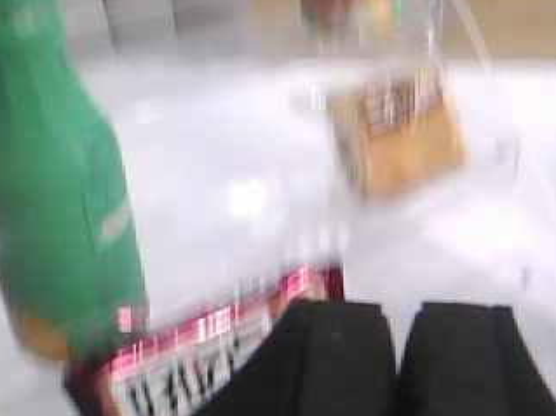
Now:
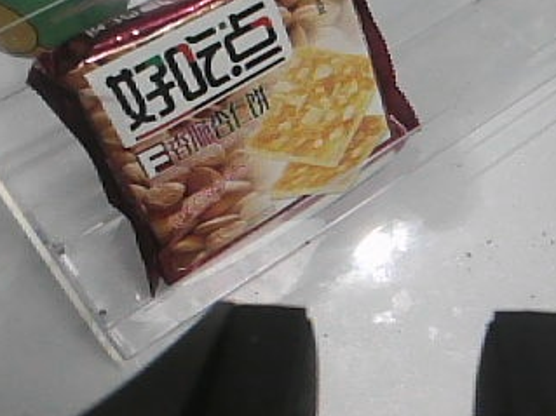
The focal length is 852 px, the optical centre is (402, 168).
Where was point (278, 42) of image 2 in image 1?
hidden
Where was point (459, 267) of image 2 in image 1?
out of view
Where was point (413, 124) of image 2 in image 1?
out of view
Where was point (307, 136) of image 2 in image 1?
out of view
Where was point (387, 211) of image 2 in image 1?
out of view
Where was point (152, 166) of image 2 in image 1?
out of view
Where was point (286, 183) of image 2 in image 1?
out of view
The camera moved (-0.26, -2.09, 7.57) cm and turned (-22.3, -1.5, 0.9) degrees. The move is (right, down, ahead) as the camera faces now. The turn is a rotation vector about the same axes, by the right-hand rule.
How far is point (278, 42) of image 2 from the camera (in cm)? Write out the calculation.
In image 1: hidden, so can't triangulate
Depth by eye ≈ 35.5 cm
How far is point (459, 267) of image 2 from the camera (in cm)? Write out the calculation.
In image 1: out of view, so can't triangulate
Depth by eye ≈ 40.2 cm
